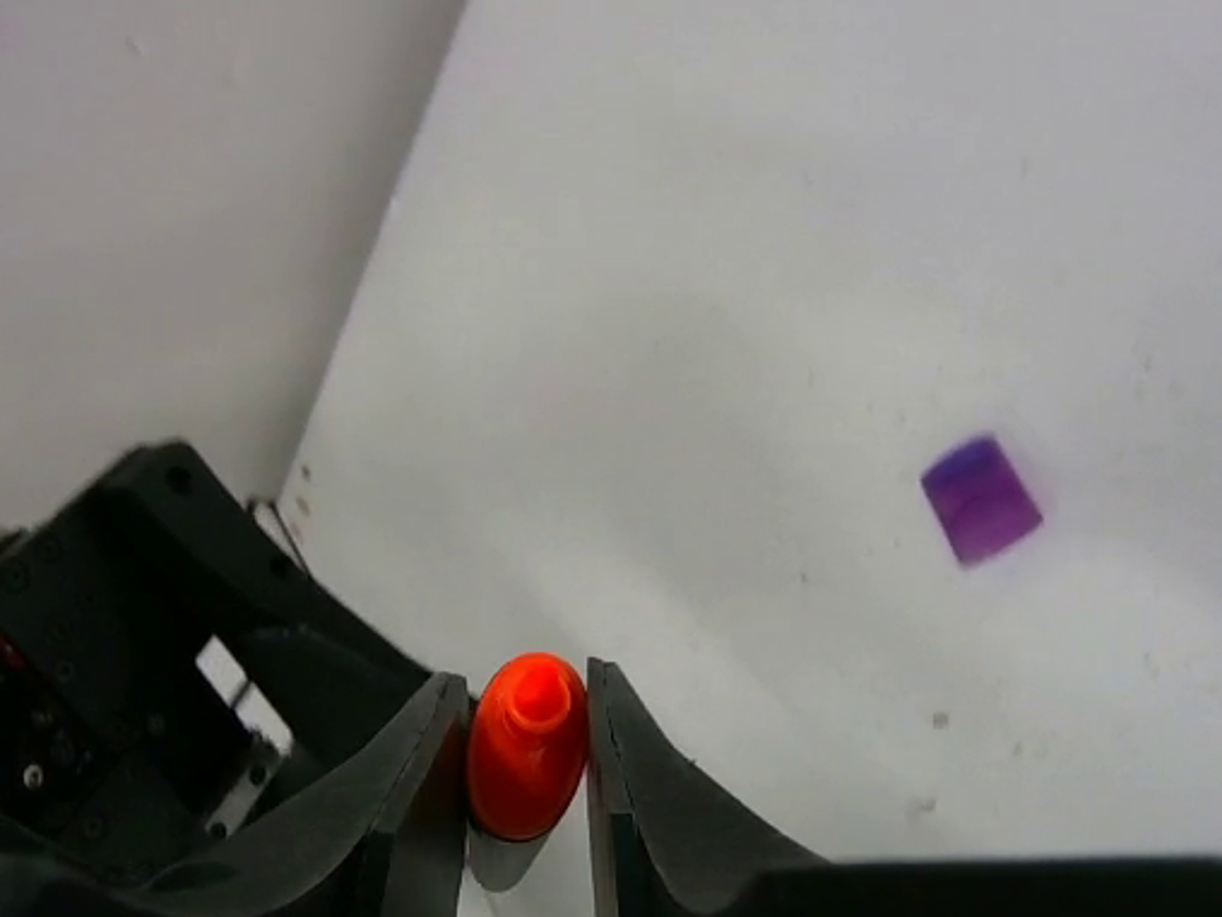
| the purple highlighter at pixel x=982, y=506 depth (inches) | 10.6 |
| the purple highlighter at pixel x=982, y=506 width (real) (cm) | 2.5 |
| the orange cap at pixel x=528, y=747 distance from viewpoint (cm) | 12.6 |
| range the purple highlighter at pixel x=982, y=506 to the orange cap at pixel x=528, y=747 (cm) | 19.2 |
